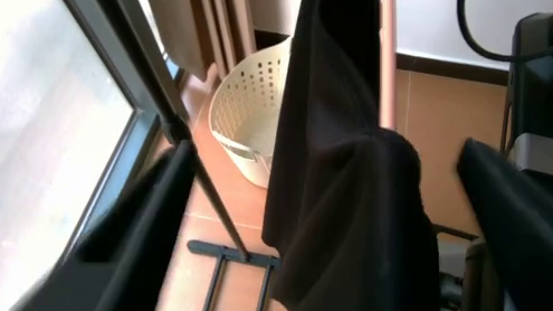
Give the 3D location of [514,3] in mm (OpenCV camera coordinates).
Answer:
(815, -520, 1182)

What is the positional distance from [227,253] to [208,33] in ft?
2.655

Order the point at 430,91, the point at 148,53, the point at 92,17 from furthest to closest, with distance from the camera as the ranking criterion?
the point at 430,91
the point at 92,17
the point at 148,53

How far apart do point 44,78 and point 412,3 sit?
1219 millimetres

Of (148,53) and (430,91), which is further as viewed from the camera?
(430,91)

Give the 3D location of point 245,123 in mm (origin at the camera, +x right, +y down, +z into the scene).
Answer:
(-115, -119, 1365)

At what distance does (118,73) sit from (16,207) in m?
0.524

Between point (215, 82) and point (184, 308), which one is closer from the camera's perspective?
point (184, 308)

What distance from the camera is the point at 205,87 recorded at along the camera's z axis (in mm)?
1607

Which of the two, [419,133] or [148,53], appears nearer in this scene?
[148,53]

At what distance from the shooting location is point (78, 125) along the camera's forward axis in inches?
47.64

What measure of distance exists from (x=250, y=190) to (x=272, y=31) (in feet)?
2.319

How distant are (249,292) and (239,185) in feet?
1.289

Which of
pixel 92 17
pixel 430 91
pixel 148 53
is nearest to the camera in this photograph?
pixel 148 53

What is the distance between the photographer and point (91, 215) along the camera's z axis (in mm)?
1266

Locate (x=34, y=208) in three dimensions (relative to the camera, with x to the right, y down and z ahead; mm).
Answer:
(-717, 159, 1104)

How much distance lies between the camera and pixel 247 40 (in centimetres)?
142.3

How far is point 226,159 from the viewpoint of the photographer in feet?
4.647

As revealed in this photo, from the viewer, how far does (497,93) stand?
1487 millimetres

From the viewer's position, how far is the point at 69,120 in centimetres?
117.3

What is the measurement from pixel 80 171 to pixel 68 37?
0.431m

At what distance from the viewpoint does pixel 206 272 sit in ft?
3.905

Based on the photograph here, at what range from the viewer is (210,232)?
125.7 cm
